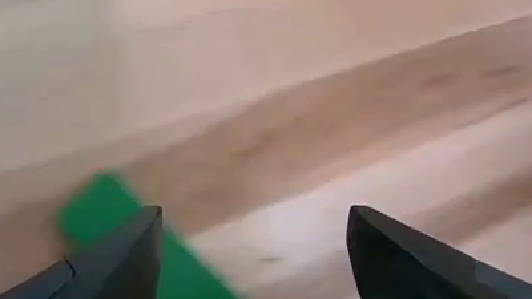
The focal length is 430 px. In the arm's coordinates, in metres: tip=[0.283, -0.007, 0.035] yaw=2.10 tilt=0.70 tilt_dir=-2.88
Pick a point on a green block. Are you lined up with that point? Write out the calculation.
Green block: at (172, 282)
Where the gripper would land if lowered straight down: (216, 251)
Error right in the picture: about -0.016 m
Error up in the picture: about -0.011 m
Picture right, in the arm's axes = (cos(yaw), sin(yaw)) = (cos(2.10), sin(2.10)) = (-0.505, 0.863)
Picture up, in the arm's axes = (-sin(yaw), cos(yaw)) = (-0.863, -0.505)
Move = error right * picture right + error up * picture up = -0.016 * (-0.505, 0.863) + (-0.011) * (-0.863, -0.505) = (0.018, -0.008) m
New position = tip + move = (0.283, -0.007) + (0.018, -0.008) = (0.301, -0.015) m
Length of the move = sqrt(0.018^2 + (-0.008)^2) = 0.01970 m
Lined up (within 0.02 m)? 0.01970 < 0.02, so yes
